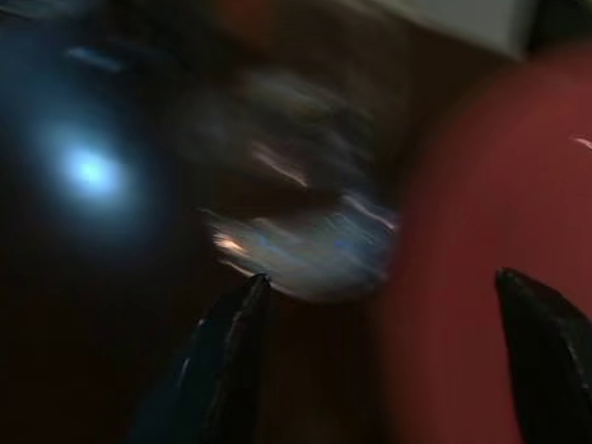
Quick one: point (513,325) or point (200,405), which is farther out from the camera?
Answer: point (513,325)
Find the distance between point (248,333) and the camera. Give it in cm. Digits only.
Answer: 8.8
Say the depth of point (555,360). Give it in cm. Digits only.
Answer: 7.7
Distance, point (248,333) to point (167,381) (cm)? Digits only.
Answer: 1.6
